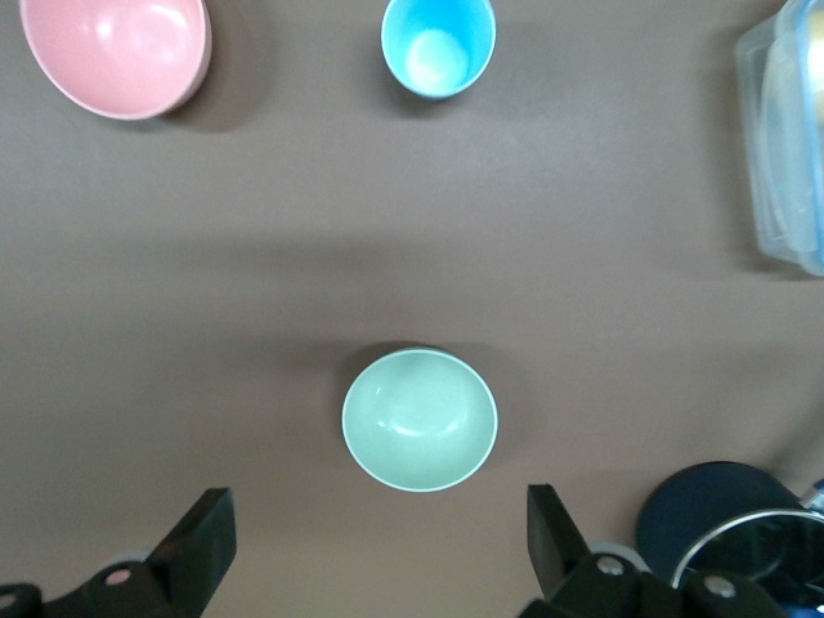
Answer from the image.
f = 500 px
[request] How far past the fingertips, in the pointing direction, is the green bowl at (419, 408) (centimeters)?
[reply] Around 30.9 cm forward.
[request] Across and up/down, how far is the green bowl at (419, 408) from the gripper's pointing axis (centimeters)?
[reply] The in-plane displacement from the gripper axis to the green bowl at (419, 408) amounts to 1.8 cm right and 7.0 cm down.
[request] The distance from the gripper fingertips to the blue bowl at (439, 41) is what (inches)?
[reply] Around 14.4 in to the blue bowl at (439, 41).
